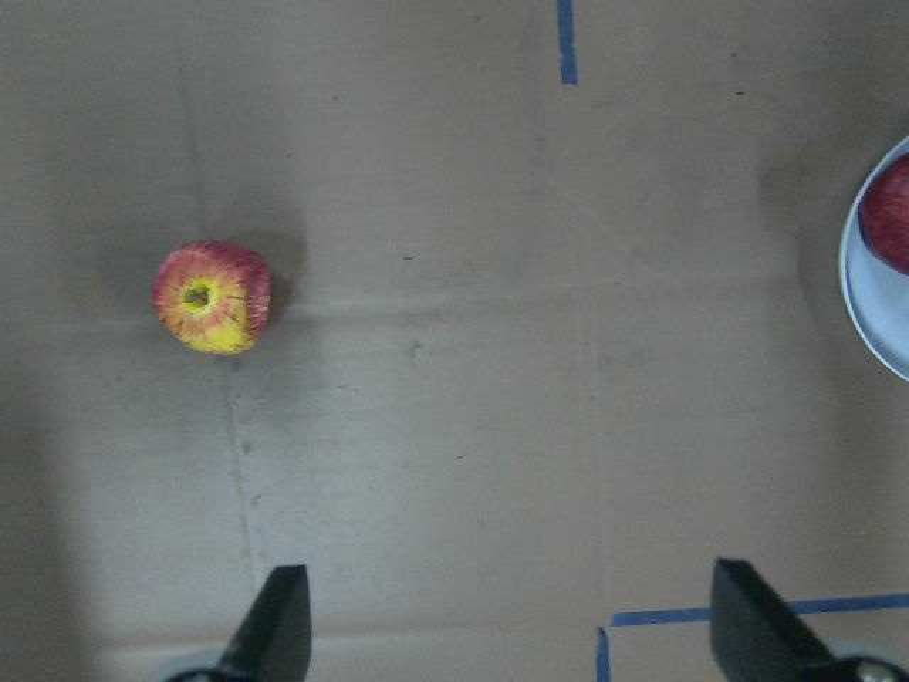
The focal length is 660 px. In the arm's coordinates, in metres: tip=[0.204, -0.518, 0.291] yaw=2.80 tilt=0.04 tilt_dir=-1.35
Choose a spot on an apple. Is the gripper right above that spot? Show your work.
Apple: at (213, 284)
Going straight down, the gripper lands at: (487, 396)
Gap right in the image ≈ -0.160 m
Gap up in the image ≈ 0.079 m
Image right, in the arm's axes = (cos(yaw), sin(yaw)) = (cos(2.80), sin(2.80)) = (-0.942, 0.335)
Image up, in the arm's axes = (-sin(yaw), cos(yaw)) = (-0.335, -0.942)
Move = gap right × image right + gap up × image up = -0.160 × (-0.942, 0.335) + 0.079 × (-0.335, -0.942) = (0.124, -0.128) m
New position = tip + move = (0.204, -0.518) + (0.124, -0.128) = (0.328, -0.646) m
Length of the move = √(0.124² + (-0.128)²) = 0.178 m
Lined up (within 0.02 m)? 0.178 ≥ 0.02, so no
